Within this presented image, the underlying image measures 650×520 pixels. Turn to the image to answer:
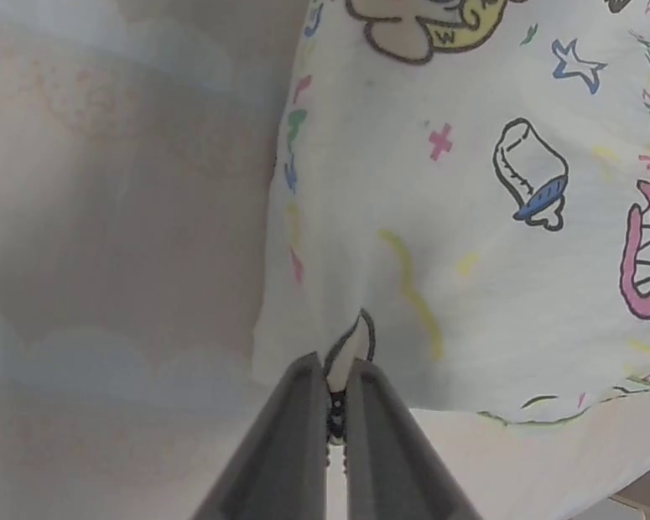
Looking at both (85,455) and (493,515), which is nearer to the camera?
(85,455)

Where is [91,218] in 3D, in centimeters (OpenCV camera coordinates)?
(-5.2, -0.7, 9.0)

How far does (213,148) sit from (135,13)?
0.038m

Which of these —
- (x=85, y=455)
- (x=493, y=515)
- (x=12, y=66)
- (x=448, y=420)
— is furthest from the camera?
(x=493, y=515)

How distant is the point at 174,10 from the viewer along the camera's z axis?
0.091m

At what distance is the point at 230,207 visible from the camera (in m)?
0.105

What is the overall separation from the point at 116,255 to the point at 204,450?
5.4 cm

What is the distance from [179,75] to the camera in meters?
0.094

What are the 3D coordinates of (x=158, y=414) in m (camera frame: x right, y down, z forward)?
(-0.039, 0.039, 0.103)

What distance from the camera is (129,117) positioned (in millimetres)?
90

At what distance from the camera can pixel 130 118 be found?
0.091 metres

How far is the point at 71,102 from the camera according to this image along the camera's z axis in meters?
0.084

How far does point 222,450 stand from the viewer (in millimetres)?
113

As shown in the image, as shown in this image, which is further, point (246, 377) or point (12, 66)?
point (246, 377)

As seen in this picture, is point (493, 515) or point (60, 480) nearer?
point (60, 480)

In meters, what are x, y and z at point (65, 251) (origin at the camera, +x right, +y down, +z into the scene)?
(-0.057, 0.001, 0.089)

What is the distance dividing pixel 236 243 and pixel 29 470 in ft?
0.247

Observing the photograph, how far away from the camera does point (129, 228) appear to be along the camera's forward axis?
9.4 cm

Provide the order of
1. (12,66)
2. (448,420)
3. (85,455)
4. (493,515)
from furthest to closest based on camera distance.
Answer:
(493,515) > (448,420) > (85,455) > (12,66)

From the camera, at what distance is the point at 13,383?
87 mm

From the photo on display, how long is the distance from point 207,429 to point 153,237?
5.0 cm

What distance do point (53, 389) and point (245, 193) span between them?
2.54 inches
